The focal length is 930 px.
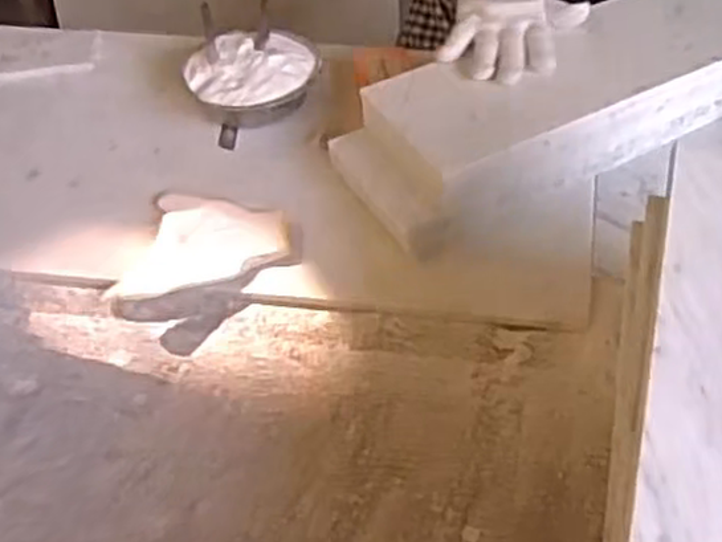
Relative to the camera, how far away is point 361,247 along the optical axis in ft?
2.796

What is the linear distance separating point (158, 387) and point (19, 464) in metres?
0.116

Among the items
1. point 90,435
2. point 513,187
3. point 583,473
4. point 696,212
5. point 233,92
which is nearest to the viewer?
point 696,212

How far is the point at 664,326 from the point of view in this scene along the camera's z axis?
510mm

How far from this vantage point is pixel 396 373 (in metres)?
0.777

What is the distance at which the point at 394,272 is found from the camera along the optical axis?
0.833m

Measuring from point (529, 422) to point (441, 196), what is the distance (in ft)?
0.686

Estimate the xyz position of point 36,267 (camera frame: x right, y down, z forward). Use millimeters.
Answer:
(-299, -4, 891)

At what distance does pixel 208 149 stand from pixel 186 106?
0.266 ft

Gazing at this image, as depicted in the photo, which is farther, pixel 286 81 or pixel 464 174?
pixel 286 81

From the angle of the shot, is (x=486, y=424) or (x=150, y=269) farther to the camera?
(x=150, y=269)

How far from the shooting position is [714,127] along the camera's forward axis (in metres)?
0.951

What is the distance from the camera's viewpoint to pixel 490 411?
0.740 meters

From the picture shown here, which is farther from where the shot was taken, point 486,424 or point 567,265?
point 567,265

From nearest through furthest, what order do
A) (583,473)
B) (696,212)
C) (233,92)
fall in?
(696,212)
(583,473)
(233,92)

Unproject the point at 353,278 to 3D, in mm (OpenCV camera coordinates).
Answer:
(-7, 7, 840)

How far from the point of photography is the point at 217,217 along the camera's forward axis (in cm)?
87.9

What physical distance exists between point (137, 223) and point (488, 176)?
0.338 m

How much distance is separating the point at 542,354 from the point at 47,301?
44.4cm

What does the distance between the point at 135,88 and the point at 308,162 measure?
25.7cm

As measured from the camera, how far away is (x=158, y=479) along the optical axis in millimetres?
727

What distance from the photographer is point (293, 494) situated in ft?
2.322

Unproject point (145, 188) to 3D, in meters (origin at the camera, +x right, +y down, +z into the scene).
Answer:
(-0.212, -0.082, 0.936)
